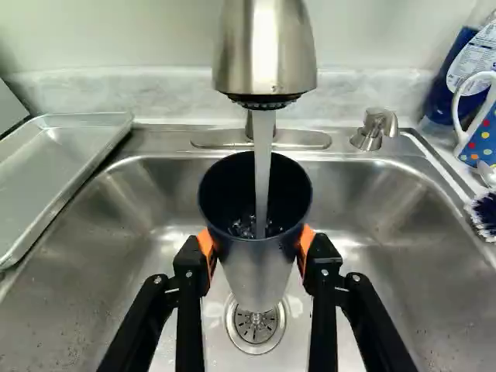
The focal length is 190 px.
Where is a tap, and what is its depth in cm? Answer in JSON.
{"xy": [381, 120], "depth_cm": 28.2}
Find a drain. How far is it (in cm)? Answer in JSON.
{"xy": [256, 332], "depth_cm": 33.6}
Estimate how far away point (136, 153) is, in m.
0.333
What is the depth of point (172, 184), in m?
0.365
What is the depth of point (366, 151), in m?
0.327
